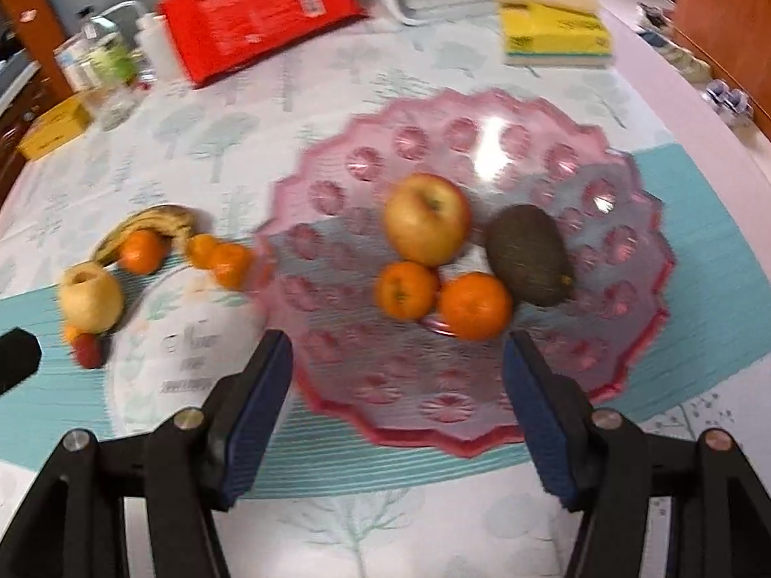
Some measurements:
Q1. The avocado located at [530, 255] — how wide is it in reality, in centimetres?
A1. 5.0

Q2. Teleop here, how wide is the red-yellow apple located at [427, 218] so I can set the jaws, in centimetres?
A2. 6.2

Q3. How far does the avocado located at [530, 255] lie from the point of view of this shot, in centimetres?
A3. 24.3

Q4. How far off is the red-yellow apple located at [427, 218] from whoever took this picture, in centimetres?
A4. 27.1

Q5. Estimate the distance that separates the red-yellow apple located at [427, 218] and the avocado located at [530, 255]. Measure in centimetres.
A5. 7.2

